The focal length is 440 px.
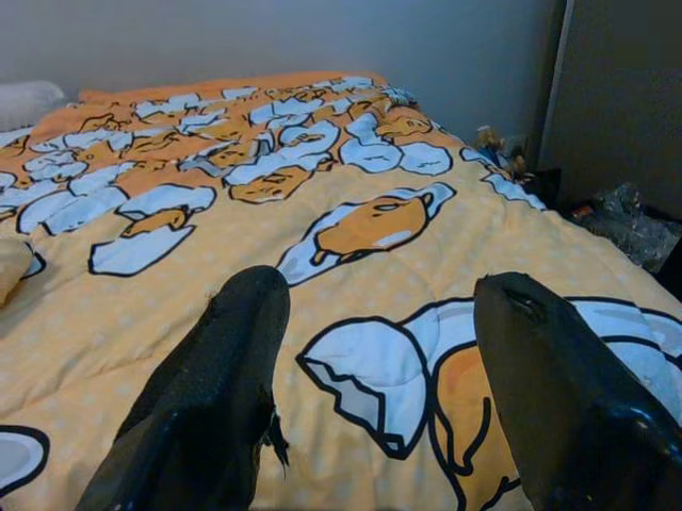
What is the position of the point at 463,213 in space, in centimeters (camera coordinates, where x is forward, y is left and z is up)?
(50.1, -13.7, 5.2)

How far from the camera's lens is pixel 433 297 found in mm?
394

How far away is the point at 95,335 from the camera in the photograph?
0.386 meters

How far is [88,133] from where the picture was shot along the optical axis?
999 millimetres

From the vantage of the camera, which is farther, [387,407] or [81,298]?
[81,298]

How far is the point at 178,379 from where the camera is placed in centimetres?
6.4

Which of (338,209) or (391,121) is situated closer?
(338,209)

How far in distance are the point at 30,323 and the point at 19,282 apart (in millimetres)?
92

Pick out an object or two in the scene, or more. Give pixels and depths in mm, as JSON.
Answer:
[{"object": "quilt", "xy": [353, 267], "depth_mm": 430}]

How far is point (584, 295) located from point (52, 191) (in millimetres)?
785

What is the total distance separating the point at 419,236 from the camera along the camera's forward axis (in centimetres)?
46.6

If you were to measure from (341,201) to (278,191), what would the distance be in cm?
10.5

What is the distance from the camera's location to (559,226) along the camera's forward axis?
487 mm

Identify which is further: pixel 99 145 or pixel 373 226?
pixel 99 145

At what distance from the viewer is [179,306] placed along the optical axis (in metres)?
0.409

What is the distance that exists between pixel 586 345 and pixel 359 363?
289 mm

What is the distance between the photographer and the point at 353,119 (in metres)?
0.852

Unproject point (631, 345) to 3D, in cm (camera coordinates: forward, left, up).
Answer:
(35.2, -23.3, -7.0)
